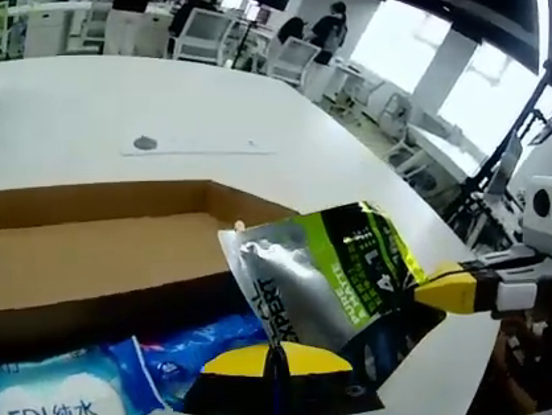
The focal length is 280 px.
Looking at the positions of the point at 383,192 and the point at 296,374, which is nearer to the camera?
the point at 296,374

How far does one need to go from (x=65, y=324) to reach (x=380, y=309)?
0.206 meters

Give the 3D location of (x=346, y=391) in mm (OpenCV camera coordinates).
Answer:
(20, 53, 66)

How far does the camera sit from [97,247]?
21.3cm

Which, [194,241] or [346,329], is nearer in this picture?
[346,329]

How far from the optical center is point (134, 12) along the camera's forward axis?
1.801 m

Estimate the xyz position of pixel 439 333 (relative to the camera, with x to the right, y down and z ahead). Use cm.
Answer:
(25.2, 19.2, 34.5)

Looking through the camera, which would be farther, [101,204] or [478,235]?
[478,235]

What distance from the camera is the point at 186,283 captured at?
16.9 centimetres

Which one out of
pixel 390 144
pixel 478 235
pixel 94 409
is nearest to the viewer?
pixel 94 409

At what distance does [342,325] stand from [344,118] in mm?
4517

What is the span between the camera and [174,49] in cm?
215.4

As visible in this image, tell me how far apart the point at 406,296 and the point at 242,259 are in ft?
0.436

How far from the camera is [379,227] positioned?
197mm

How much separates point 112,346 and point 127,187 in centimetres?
17.0

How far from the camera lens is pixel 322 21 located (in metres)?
2.999

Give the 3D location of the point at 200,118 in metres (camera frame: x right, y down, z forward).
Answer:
(-0.159, -0.188, 0.550)

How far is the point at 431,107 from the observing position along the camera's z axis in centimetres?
424.3

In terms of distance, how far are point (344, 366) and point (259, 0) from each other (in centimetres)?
401.6

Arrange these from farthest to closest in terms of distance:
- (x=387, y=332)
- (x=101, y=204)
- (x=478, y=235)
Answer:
(x=478, y=235) > (x=101, y=204) > (x=387, y=332)

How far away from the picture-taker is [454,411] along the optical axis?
23.8 cm

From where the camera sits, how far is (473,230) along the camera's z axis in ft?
5.764

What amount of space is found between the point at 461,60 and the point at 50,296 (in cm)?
561.8
